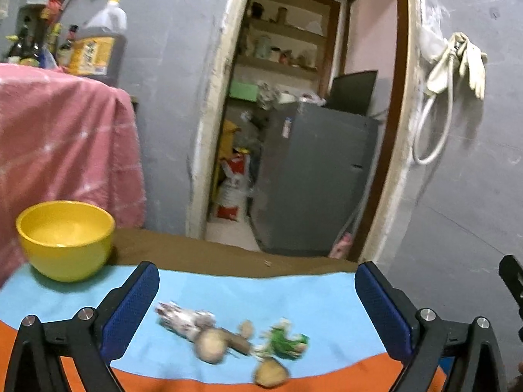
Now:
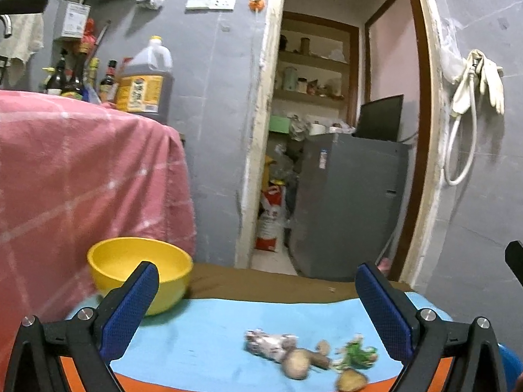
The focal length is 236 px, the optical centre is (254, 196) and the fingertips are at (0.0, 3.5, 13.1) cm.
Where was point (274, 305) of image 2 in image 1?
[200, 277]
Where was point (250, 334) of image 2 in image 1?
[160, 306]
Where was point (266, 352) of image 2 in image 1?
[177, 328]
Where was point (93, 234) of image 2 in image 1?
[28, 199]
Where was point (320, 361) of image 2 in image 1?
[239, 345]
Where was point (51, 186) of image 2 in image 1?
out of view
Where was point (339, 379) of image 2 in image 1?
[257, 369]
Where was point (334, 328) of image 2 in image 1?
[262, 307]
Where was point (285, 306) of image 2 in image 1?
[211, 279]
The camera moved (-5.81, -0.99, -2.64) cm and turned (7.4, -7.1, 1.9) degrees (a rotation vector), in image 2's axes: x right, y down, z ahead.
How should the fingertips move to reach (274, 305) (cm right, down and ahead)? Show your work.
Same point in image 1: (200, 277)
Lens distortion: too large to triangulate
Estimated depth ≈ 29.8 cm
Right of the camera ≈ 2.8 cm
Down from the camera ≈ 15.1 cm
Offset = (right, down, depth) − fingertips = (2.8, 15.1, 29.8) − (0.0, 3.5, 13.1) = (2.8, 11.6, 16.7) cm
If I closed now, would that point be between the fingertips? no
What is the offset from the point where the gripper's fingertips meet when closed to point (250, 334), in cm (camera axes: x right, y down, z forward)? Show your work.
Same point in image 1: (160, 306)
Lens distortion: too large to triangulate
Estimated depth ≈ 22.1 cm
Right of the camera ≈ -0.4 cm
Down from the camera ≈ 14.7 cm
Offset = (right, down, depth) − fingertips = (-0.4, 14.7, 22.1) − (0.0, 3.5, 13.1) = (-0.4, 11.2, 9.0) cm
If I closed now, would that point be between the fingertips? no
